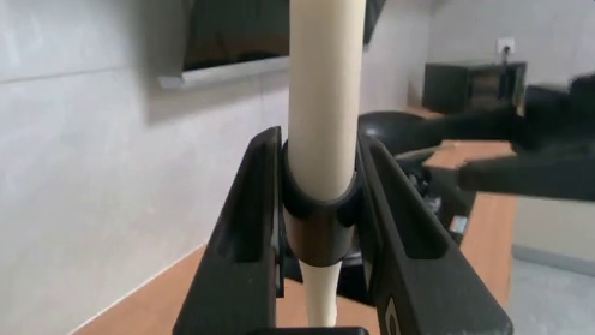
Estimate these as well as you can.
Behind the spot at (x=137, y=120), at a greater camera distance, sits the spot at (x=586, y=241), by 42 in.
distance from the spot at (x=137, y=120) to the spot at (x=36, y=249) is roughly 9 in
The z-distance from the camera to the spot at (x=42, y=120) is 21 in.
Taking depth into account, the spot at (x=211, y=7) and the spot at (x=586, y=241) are 73 in apart.
